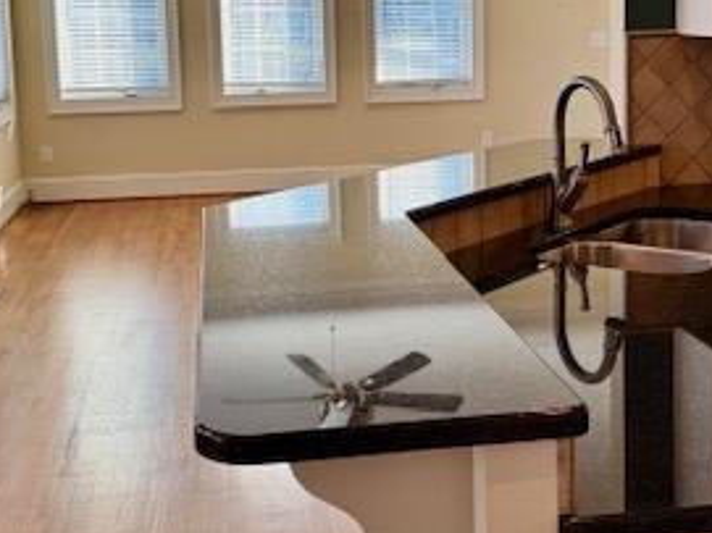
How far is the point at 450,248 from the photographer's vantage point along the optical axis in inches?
95.3

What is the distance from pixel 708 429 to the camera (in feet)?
4.48

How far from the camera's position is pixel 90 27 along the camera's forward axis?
799 centimetres

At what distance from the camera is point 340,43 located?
825 centimetres

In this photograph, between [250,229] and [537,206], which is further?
[537,206]

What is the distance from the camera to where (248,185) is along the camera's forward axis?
8.34m

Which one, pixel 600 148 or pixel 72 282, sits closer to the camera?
pixel 600 148

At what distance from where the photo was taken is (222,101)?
8.20 metres

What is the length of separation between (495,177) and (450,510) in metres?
1.64

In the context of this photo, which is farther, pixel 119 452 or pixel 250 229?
pixel 119 452

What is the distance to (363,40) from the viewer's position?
827 centimetres

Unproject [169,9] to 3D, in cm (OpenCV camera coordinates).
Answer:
(-133, -185, 799)

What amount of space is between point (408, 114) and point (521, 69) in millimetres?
961

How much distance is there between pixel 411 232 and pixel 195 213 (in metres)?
5.84

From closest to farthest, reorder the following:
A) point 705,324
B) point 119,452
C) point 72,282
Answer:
point 705,324 → point 119,452 → point 72,282

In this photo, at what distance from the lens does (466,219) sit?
2451 mm

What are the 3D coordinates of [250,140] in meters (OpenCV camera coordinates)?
(-0.77, -0.94, 8.30)

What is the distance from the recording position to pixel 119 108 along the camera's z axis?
26.6 ft

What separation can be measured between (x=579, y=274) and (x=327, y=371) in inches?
42.8

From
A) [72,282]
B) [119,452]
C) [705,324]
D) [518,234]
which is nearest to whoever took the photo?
[705,324]

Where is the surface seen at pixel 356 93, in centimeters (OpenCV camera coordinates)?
(0, -130, 834)

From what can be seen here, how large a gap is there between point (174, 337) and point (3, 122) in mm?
3227

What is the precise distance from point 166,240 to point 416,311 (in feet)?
18.1
